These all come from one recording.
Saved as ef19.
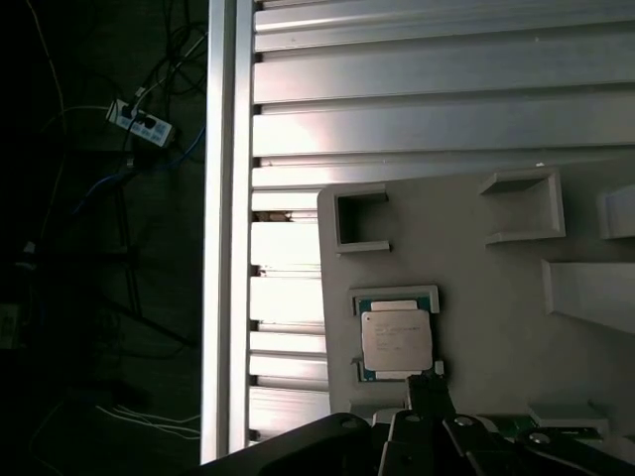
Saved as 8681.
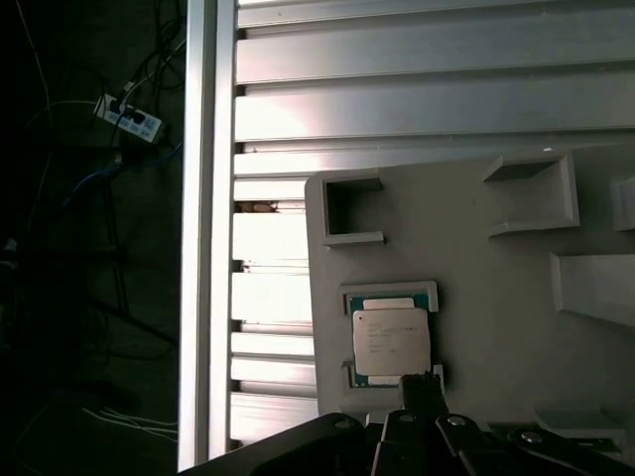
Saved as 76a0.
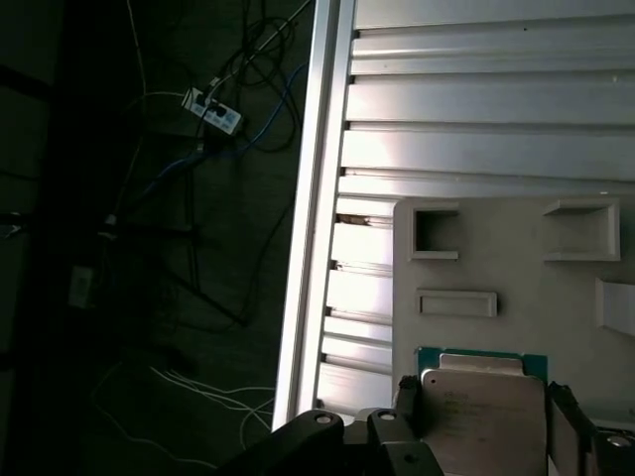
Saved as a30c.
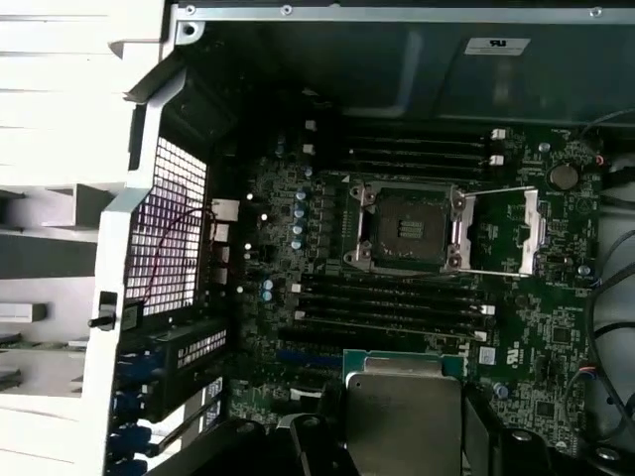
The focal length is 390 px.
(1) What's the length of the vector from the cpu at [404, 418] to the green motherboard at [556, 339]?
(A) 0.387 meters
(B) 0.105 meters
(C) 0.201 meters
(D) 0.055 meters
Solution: C
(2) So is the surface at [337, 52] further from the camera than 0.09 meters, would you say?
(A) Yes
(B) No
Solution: A
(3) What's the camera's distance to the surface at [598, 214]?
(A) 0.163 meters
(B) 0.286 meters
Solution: B
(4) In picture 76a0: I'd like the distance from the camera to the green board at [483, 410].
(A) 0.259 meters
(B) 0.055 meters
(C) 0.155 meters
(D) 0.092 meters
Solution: C
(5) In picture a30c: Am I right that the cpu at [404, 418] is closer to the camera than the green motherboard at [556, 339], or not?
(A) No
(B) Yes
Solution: B
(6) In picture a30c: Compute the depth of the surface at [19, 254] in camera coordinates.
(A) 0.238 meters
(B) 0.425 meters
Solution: A
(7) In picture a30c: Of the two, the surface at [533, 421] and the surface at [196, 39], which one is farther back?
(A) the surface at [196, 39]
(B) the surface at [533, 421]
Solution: B
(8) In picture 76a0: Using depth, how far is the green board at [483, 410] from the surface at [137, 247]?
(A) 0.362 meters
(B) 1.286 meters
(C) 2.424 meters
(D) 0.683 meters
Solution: B
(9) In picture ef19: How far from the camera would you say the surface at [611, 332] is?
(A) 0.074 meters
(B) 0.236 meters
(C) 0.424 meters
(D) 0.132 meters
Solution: B
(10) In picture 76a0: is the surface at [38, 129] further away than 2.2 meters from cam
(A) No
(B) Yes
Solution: A
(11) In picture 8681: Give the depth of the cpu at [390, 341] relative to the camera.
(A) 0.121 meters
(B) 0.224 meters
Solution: B
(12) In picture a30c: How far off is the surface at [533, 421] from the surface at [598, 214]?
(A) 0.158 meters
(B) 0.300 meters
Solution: A
